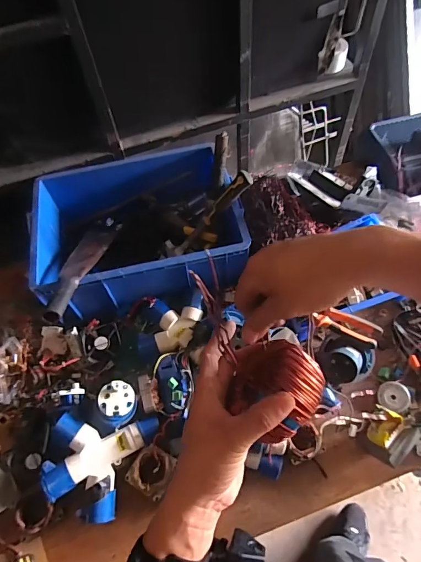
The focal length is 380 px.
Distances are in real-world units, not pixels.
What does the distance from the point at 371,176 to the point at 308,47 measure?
398mm

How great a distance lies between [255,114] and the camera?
110.3cm

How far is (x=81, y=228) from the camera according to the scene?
1.052 m

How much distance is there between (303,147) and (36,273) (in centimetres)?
116.4

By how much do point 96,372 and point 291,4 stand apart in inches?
39.14

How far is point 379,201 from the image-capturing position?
1.029 m

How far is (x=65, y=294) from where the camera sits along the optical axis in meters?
0.728

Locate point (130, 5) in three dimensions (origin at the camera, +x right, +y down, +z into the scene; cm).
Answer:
(-16.8, -58.0, 80.2)

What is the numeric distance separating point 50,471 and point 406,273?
702 millimetres

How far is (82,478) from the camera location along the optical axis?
696 millimetres

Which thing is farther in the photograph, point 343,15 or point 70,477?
point 343,15

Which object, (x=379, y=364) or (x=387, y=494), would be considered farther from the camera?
(x=387, y=494)

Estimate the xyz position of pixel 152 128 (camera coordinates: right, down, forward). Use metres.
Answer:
(-0.156, -0.413, 1.029)

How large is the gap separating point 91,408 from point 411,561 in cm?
119.5

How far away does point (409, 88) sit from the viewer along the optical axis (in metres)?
1.695

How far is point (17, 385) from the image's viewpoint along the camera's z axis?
846mm

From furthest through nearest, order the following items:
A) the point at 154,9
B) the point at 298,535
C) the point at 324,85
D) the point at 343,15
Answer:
1. the point at 298,535
2. the point at 324,85
3. the point at 343,15
4. the point at 154,9

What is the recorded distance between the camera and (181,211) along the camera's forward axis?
1062 millimetres

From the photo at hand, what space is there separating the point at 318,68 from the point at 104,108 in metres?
0.623

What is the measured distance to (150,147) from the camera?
1.058 m

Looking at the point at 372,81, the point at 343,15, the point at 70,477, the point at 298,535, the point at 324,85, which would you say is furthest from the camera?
the point at 372,81

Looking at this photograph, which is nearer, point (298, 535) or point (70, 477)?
point (70, 477)

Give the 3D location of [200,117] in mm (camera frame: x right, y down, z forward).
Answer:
(-28, -455, 1062)
